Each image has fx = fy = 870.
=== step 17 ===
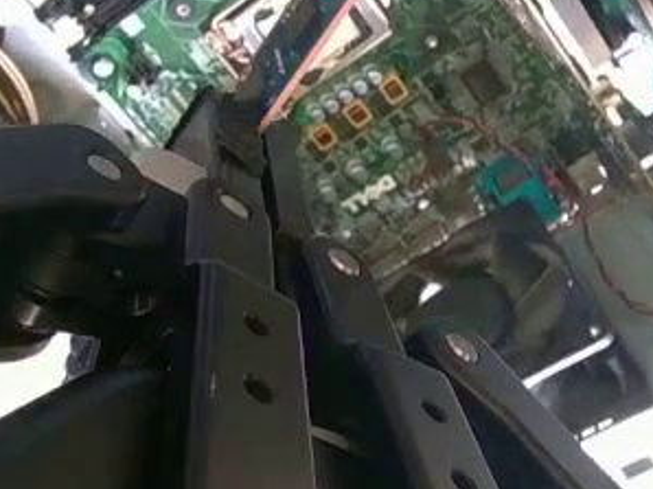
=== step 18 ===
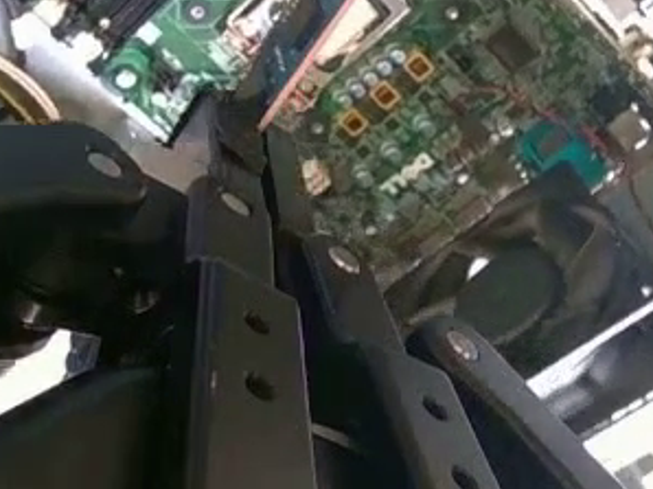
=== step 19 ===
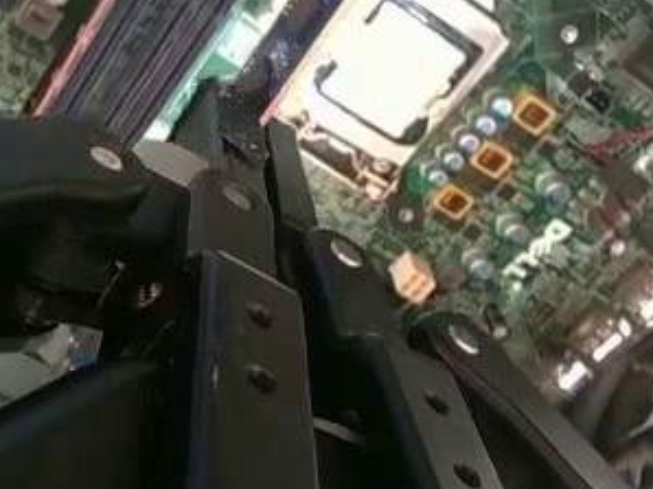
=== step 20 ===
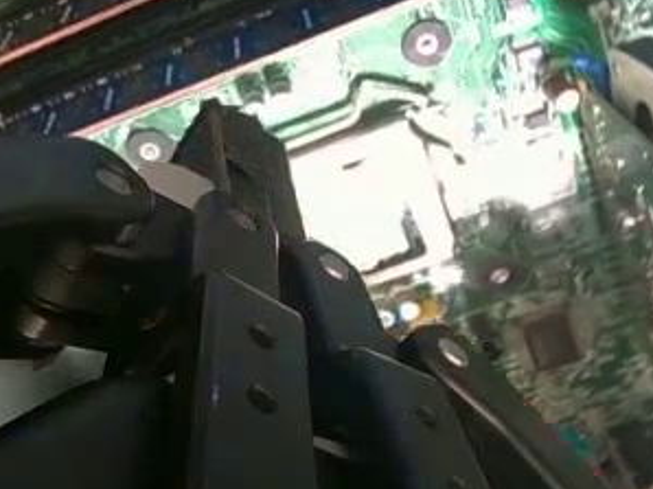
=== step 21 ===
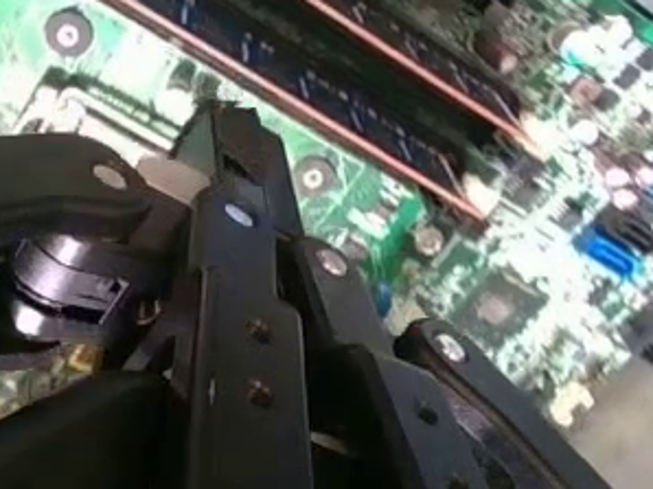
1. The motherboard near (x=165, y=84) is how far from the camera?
About 8.5 inches from the camera.
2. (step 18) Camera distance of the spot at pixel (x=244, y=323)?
Approximately 3.6 inches.
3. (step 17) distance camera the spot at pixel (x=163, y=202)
About 4.6 inches.
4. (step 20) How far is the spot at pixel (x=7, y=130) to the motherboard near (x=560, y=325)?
Approximately 6.6 inches.
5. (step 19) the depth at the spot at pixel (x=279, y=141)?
Estimated at 6.0 inches.
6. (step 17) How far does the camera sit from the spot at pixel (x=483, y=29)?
14.7 inches, roughly.
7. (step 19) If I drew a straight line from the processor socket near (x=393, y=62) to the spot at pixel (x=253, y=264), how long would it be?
They're about 6.4 inches apart.
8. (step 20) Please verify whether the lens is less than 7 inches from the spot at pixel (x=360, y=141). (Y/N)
N
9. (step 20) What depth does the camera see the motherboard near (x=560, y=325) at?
It's about 10.6 inches away.
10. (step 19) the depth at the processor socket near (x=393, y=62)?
It's 10.1 inches away.
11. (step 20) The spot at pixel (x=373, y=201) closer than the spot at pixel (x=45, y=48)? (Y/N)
N
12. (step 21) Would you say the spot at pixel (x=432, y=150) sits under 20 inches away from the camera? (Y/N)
Y
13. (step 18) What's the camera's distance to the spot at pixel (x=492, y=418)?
About 4.3 inches.
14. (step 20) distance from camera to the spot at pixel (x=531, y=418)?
It's about 4.5 inches away.
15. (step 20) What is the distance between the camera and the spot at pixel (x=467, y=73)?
About 8.7 inches.
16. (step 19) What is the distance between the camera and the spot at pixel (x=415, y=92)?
That's 10.3 inches.
